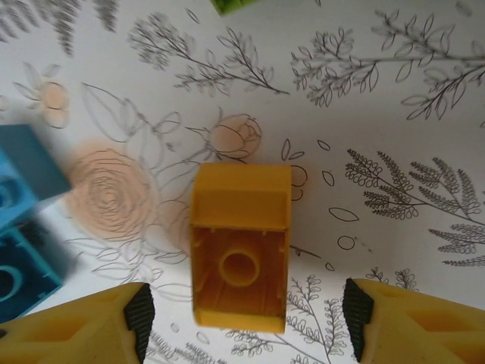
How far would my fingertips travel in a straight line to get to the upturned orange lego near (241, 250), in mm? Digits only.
14
